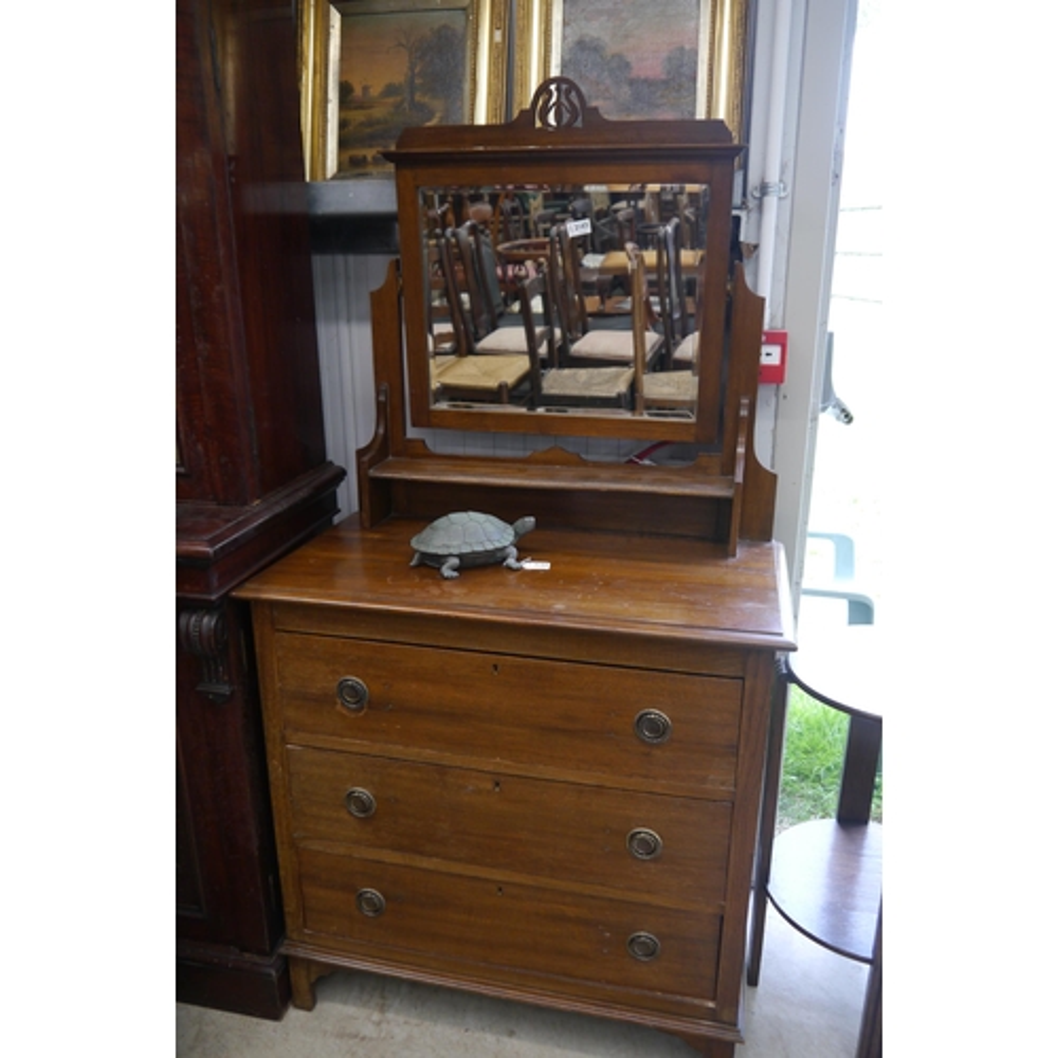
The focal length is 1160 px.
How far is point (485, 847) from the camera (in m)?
2.057
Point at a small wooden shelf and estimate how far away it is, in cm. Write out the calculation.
Pixel: (557, 477)
Edges: (371, 468), (731, 485)
Span in the image = √((731 − 371)² + (485 − 468)²) = 360 px
Real span ≈ 68.0 cm
Distance = focal length × real span ÷ span in the image = 1160 × 68.0 ÷ 360 = 219.1 cm
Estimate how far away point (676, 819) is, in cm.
195.2
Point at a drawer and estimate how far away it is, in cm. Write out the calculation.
Pixel: (513, 709)
Edges: (280, 680), (737, 739)
Span in the image = √((737 − 280)² + (739 − 680)²) = 461 px
Real span ≈ 78.0 cm
Distance = focal length × real span ÷ span in the image = 1160 × 78.0 ÷ 461 = 196.3 cm
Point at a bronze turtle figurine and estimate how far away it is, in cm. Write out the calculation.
Pixel: (468, 542)
Edges: (413, 546), (534, 527)
Span in the image = √((534 − 413)² + (546 − 527)²) = 122 px
Real span ≈ 21.5 cm
Distance = focal length × real span ÷ span in the image = 1160 × 21.5 ÷ 122 = 204.4 cm
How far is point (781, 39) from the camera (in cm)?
207.5
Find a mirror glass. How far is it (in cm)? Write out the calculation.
Pixel: (563, 297)
Edges: (424, 290), (697, 305)
Span in the image = √((697 − 424)² + (305 − 290)²) = 273 px
Real span ≈ 50.9 cm
Distance = focal length × real span ÷ span in the image = 1160 × 50.9 ÷ 273 = 216.3 cm
